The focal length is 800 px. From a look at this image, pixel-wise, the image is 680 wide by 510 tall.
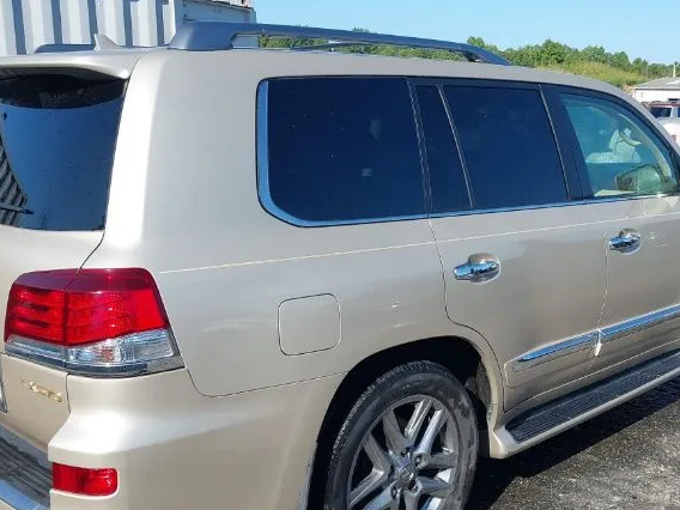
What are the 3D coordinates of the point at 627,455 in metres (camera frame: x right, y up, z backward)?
(1.45, -1.01, -3.98)

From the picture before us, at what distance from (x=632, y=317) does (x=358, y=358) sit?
182cm

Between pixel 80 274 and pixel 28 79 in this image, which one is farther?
pixel 28 79

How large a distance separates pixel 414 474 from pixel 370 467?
0.19 metres

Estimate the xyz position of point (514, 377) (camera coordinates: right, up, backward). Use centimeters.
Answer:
(70, -49, -320)

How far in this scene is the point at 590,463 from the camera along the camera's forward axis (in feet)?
12.7

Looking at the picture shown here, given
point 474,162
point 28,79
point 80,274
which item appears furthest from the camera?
point 474,162

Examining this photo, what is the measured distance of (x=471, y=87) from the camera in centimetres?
330

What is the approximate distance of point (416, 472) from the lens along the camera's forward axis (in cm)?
293

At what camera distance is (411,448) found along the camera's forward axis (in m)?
2.92

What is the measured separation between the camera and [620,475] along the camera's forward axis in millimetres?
3749

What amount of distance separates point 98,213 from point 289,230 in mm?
557

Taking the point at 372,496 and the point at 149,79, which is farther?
the point at 372,496

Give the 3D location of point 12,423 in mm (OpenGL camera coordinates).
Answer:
(-989, -509, -2479)

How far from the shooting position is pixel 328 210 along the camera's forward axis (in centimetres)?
264

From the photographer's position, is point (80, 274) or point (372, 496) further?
point (372, 496)

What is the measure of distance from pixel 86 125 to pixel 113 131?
0.14m

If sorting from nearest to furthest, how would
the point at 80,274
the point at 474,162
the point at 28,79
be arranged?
the point at 80,274 < the point at 28,79 < the point at 474,162

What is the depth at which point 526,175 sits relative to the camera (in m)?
3.39

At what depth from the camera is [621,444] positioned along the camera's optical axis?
162 inches

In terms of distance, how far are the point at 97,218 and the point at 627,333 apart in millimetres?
2589

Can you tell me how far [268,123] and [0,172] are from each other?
0.92 m

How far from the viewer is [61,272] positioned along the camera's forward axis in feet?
7.31
